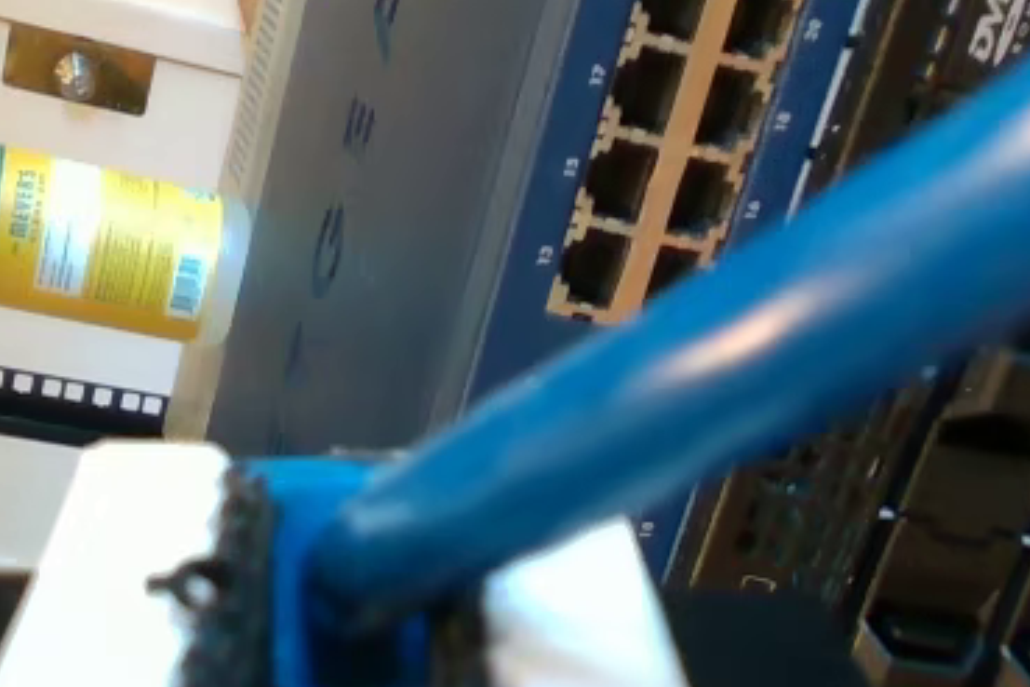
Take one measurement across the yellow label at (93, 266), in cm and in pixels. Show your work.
True size ~ 6.3 cm
Edges: (83, 318), (113, 171)
Apparent size = sqrt((113 - 83)**2 + (318 - 171)**2) = 150 px
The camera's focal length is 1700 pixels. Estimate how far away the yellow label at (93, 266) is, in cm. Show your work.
Depth = focal length * true size / apparent size = 1700 * 6.3 / 150 = 71.4 cm
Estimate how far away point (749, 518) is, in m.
0.282
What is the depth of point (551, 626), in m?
0.089
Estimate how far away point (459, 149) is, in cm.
29.9
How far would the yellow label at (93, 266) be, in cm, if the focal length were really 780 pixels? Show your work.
Depth = focal length * true size / apparent size = 780 * 6.3 / 150 = 32.8 cm
